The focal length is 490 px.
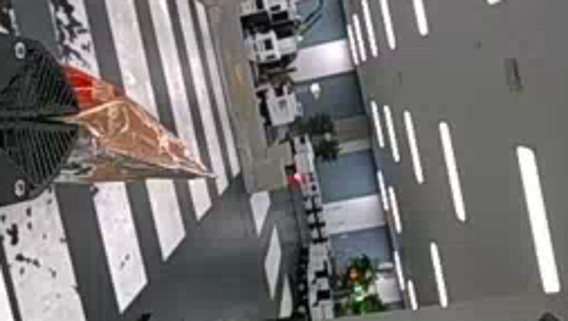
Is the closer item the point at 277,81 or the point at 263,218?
the point at 263,218

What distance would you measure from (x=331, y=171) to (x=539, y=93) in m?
12.122

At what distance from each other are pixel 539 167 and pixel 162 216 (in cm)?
280.4

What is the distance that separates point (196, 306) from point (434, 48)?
412.1 cm

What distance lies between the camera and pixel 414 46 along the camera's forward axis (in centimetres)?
695.2

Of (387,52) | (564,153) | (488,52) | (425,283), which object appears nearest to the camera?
(564,153)

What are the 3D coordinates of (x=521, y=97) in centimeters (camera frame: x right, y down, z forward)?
(180.1, -49.0, 388.7)

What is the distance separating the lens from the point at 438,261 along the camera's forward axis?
8.498 metres

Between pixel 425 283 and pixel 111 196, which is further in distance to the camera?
pixel 425 283

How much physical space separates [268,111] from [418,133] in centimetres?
273.8

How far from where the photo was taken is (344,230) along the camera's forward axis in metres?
15.799

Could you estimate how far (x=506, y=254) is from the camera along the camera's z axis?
5110 mm

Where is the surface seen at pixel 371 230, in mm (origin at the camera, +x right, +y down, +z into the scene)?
(2651, 2124, 15692)

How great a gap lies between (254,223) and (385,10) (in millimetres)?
4374

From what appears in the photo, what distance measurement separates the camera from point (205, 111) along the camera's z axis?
5.127m

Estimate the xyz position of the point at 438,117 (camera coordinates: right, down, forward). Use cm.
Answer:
(199.2, -56.9, 655.2)

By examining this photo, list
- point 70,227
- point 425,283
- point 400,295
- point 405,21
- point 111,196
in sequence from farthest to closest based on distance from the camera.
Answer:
point 400,295
point 425,283
point 405,21
point 111,196
point 70,227

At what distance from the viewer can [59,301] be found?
1968mm

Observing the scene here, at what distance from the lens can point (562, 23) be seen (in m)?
3.036

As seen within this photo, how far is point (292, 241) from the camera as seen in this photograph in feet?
35.947

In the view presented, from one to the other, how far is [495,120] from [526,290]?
1576 millimetres

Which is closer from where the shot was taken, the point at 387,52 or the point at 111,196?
the point at 111,196

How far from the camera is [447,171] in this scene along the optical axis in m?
6.753
